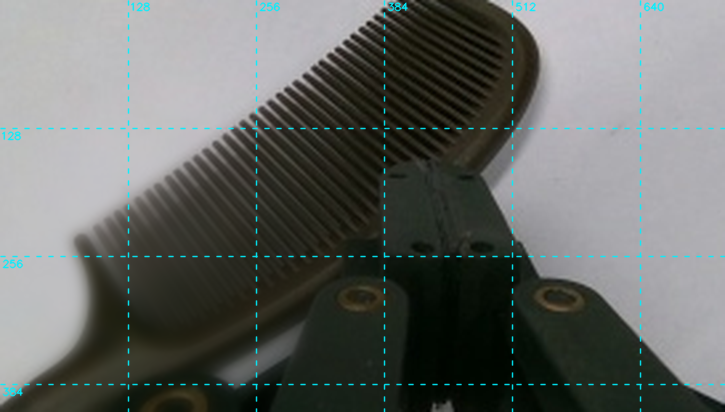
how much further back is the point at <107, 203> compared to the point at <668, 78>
approximately 24 mm
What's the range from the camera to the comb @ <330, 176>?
approximately 109 mm
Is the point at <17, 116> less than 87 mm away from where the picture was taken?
no
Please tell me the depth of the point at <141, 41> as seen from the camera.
approximately 163 mm
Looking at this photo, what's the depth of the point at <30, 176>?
approximately 149 mm
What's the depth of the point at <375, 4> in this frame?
approximately 145 mm
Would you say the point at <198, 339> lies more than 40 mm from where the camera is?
yes
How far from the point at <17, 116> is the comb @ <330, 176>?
approximately 105 mm
